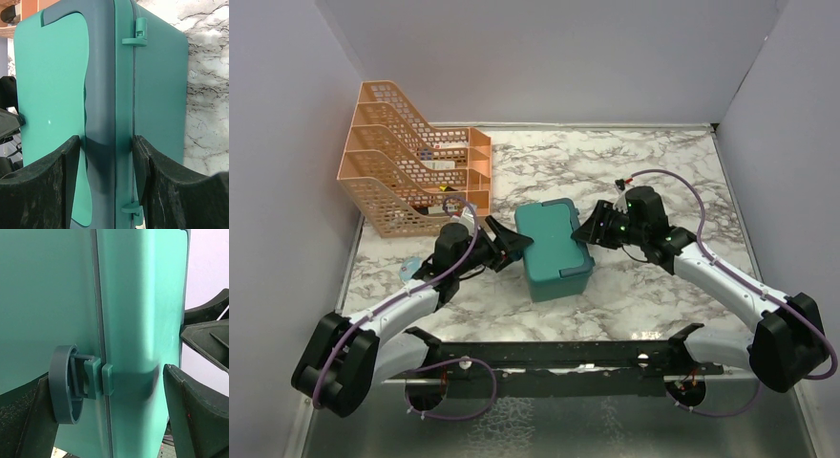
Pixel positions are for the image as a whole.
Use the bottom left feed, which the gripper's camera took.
what's the side-to-side gap from the fingers to the round-knobbed latch at (77, 388)
Left 21 mm.
